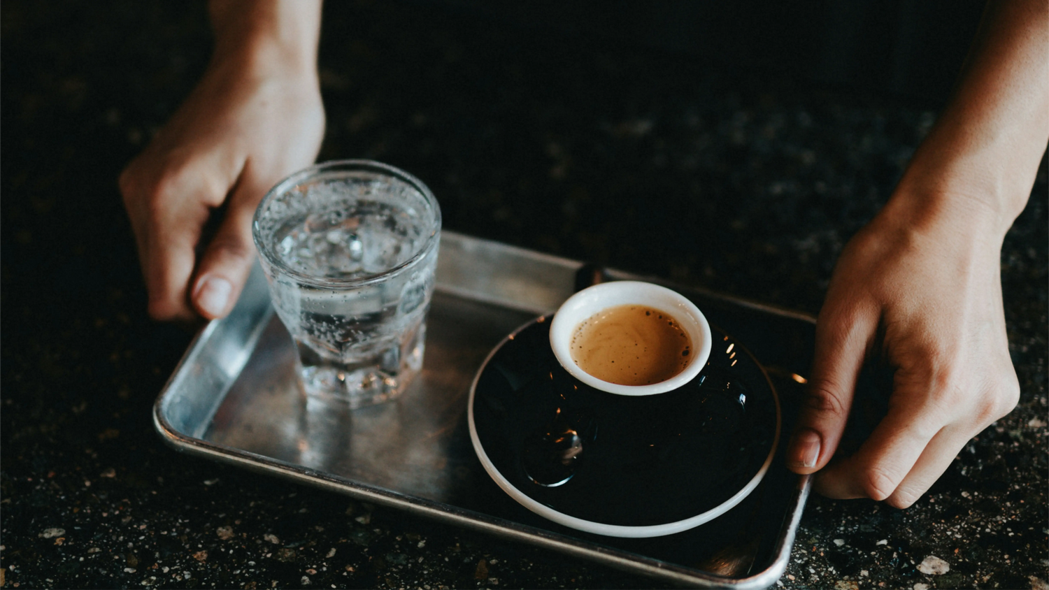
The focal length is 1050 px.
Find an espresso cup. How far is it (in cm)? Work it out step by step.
Location: (629, 298)
Edges: (550, 325), (711, 337)
Span in the image = sqrt((711 - 550)^2 + (337 - 325)^2) = 161 px
Actual span ≈ 6.2 cm
Distance = focal length * actual span / span in the image = 1050 * 6.2 / 161 = 40.4 cm
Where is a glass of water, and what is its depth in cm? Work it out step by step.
Location: (350, 274)
Edges: (340, 161), (365, 403)
Span in the image = sqrt((365 - 340)^2 + (403 - 161)^2) = 243 px
Actual span ≈ 10.3 cm
Distance = focal length * actual span / span in the image = 1050 * 10.3 / 243 = 44.5 cm
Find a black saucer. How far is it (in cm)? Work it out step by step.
Location: (621, 439)
Edges: (470, 426), (772, 449)
Span in the image = sqrt((772 - 470)^2 + (449 - 426)^2) = 303 px
Actual span ≈ 10.7 cm
Distance = focal length * actual span / span in the image = 1050 * 10.7 / 303 = 37.1 cm
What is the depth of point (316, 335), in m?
0.43
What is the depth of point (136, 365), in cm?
46.4
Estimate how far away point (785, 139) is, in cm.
60.5
